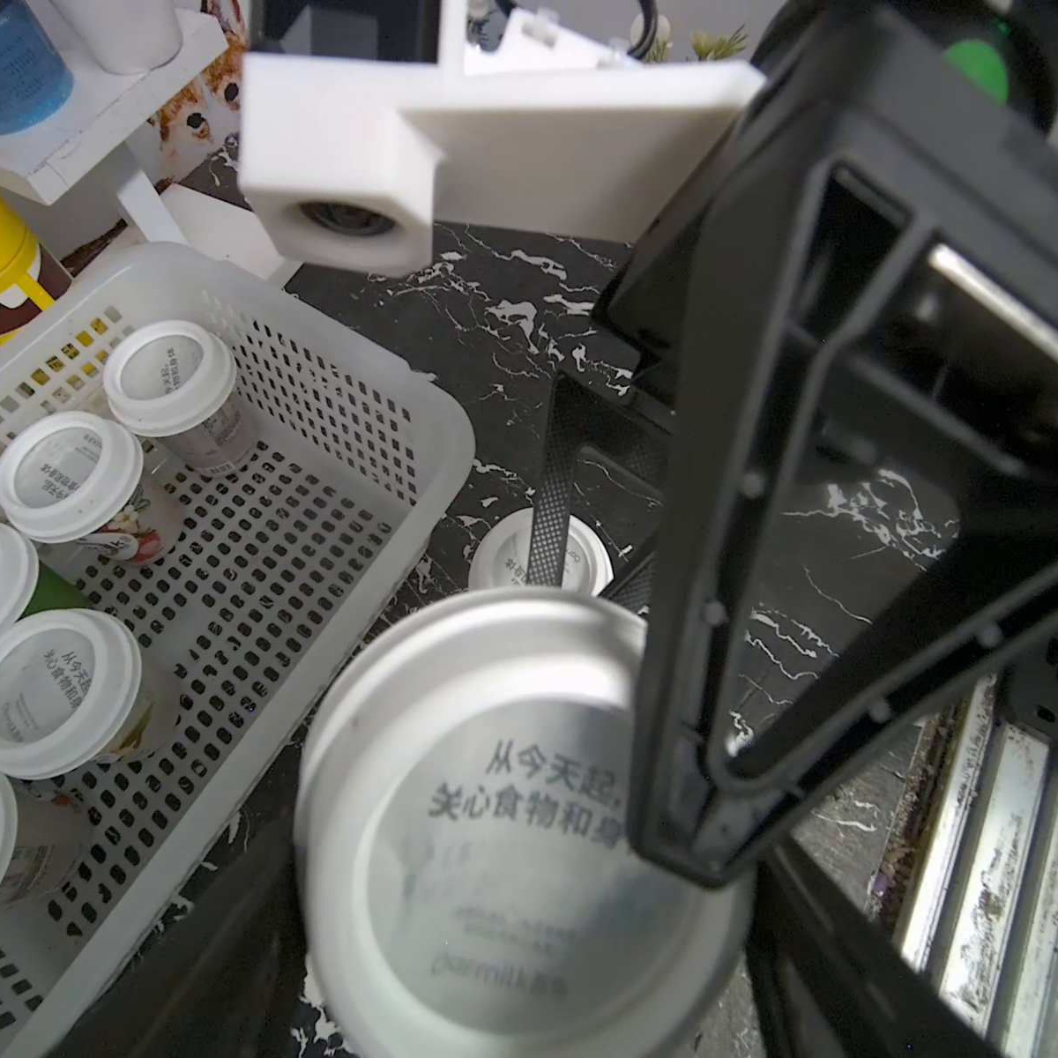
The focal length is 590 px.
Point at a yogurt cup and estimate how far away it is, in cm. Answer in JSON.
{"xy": [173, 398], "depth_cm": 32.6}
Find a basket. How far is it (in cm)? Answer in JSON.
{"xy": [256, 607], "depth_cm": 36.1}
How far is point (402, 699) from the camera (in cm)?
8.2
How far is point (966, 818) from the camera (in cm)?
30.6
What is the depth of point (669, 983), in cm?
8.3
